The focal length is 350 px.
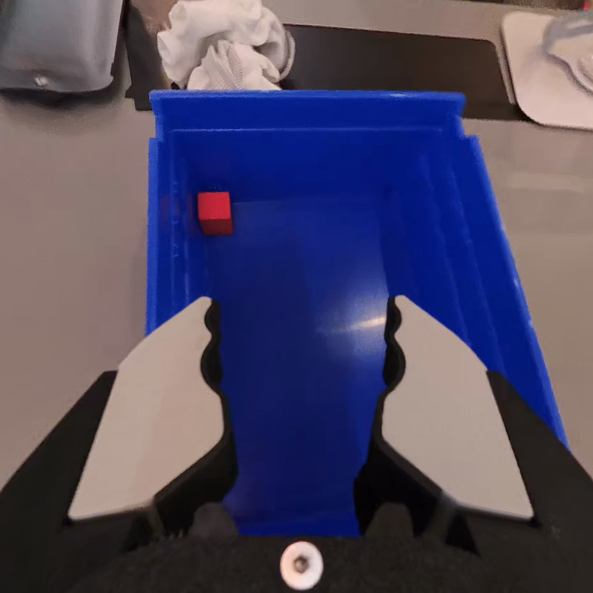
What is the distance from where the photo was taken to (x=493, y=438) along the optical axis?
68 mm

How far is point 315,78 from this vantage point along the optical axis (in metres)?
0.39

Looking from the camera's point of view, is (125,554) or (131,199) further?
(131,199)

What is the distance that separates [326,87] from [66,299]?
1.070 feet

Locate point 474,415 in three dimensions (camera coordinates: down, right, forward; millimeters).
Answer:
(27, 40, 74)

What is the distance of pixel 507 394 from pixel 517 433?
0.039 ft

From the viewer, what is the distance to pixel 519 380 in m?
0.20

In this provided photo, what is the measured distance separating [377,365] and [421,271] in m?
0.09

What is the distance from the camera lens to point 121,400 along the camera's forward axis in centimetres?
8.0

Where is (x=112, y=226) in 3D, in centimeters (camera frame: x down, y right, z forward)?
(-5.7, -15.7, 30.9)

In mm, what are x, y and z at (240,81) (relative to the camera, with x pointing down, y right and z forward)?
(-185, -48, 324)

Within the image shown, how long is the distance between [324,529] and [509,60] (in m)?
0.52

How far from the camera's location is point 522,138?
0.38m

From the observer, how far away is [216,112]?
248 millimetres

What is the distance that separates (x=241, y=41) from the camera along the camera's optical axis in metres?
0.32

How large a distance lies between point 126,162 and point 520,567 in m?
0.38

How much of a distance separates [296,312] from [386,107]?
165mm

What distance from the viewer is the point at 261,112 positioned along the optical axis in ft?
0.82

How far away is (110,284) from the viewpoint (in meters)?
0.29
